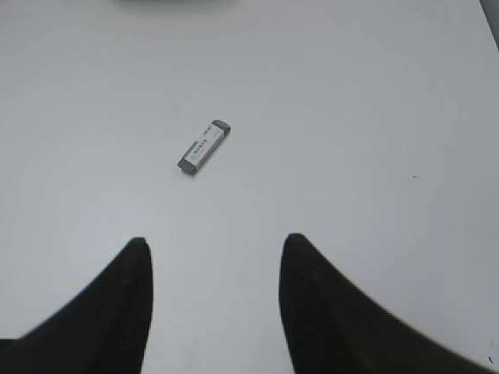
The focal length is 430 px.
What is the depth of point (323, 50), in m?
0.44
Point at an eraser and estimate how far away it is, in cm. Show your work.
Pixel: (218, 130)
Endpoints: (183, 171), (224, 122)
Size in the image = √((224 − 183)² + (171 − 122)²) = 64 px
Real size ≈ 6.1 cm
Depth = focal length × real size / size in the image = 430 × 6.1 / 64 = 41.0 cm
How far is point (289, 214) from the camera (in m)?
0.36
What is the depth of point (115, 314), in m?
0.08
